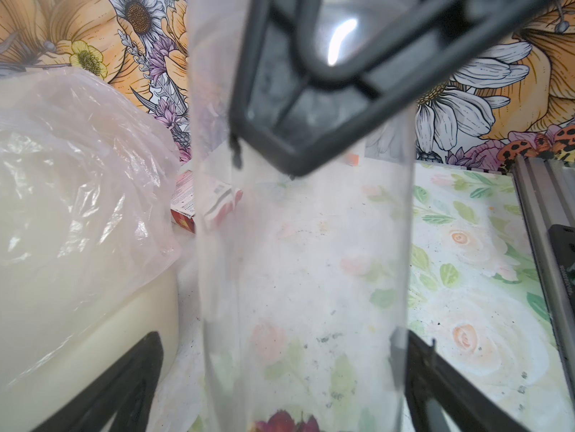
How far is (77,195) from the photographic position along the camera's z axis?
0.393 feet

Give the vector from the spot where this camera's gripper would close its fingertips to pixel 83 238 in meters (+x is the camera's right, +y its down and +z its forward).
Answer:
(-0.103, -0.037, 0.026)

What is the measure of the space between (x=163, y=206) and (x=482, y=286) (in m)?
0.386

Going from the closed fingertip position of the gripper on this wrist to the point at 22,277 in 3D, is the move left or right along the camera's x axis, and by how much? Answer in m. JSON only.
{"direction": "left", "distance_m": 0.111}

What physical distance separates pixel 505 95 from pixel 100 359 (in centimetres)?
71.6

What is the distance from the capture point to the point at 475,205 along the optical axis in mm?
428

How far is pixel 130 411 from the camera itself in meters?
0.081

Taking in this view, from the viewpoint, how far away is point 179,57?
59.2 cm

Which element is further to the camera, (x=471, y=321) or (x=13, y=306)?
(x=471, y=321)

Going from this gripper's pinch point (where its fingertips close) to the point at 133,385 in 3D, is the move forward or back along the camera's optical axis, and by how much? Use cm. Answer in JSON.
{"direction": "back", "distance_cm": 1.9}

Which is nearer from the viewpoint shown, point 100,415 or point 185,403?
point 100,415

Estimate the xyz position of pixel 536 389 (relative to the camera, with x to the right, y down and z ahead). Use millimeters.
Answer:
(237, 154, 241)

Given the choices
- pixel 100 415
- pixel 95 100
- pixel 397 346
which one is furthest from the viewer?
pixel 397 346

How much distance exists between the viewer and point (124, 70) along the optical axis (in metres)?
0.491

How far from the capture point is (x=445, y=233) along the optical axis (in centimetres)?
38.8

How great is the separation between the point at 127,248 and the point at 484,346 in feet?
1.159

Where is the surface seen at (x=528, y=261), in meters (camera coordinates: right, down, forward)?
(0.331, 0.058, 0.342)

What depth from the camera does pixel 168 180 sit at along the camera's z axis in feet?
0.678

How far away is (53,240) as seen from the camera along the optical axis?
11.1 centimetres

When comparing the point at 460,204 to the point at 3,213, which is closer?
the point at 3,213

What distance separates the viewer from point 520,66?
1.447ft

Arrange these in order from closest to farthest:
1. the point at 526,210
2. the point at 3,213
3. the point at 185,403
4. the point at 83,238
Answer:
the point at 3,213 < the point at 83,238 < the point at 185,403 < the point at 526,210

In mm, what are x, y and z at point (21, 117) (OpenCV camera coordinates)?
(-128, -44, 112)

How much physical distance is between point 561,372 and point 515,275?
111 mm

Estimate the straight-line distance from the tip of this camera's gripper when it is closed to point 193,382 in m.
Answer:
0.232

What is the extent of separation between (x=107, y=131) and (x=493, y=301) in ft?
1.422

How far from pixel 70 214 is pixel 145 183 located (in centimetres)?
7.3
